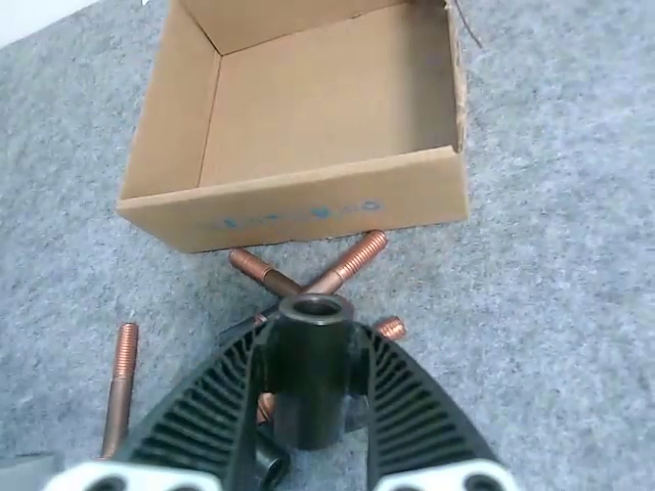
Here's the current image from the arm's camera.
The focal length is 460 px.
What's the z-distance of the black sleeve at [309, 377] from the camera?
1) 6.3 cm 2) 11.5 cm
2
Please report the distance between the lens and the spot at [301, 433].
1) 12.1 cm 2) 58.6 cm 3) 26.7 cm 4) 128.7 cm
1
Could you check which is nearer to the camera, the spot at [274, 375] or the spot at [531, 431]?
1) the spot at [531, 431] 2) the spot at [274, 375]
2
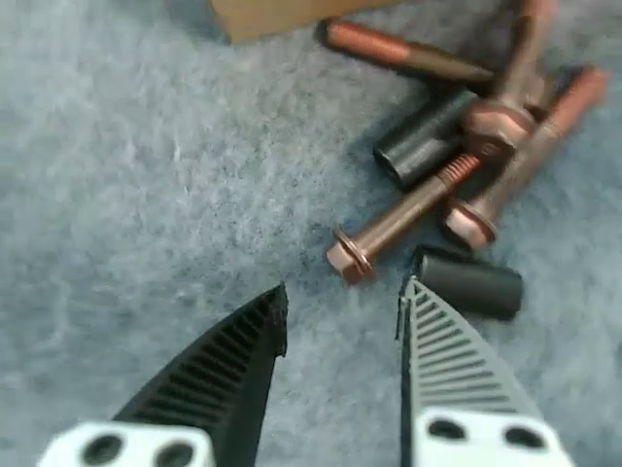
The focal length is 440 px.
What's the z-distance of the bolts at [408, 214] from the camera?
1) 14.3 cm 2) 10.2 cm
1
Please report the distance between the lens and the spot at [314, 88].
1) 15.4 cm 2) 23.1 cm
1
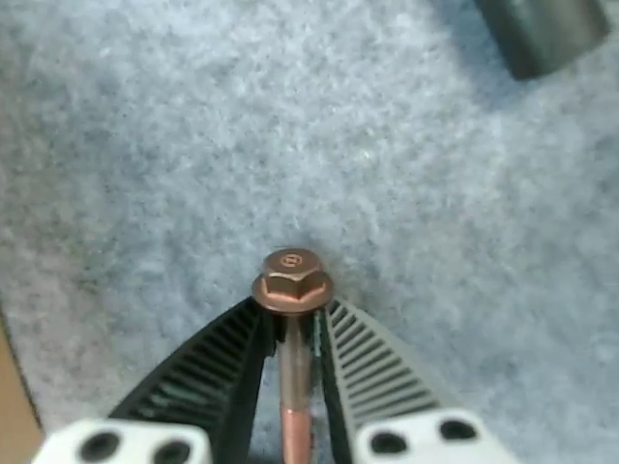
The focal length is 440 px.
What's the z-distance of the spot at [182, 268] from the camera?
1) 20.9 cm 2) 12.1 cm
2
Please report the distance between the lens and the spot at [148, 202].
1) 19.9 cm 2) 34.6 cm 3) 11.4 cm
3
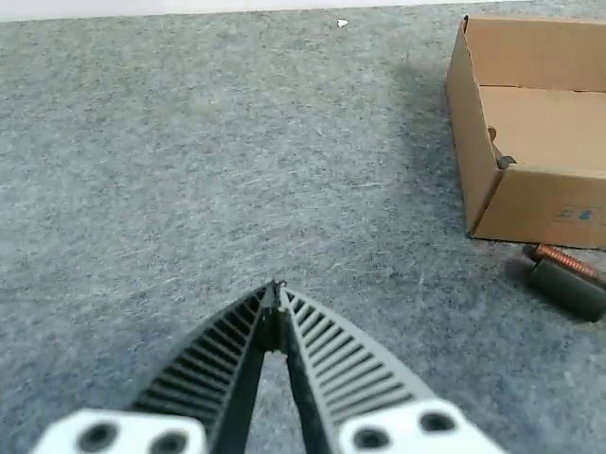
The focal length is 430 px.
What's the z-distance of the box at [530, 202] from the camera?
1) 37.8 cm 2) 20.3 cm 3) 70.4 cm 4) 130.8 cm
2
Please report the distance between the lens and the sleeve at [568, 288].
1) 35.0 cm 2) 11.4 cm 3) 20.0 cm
3
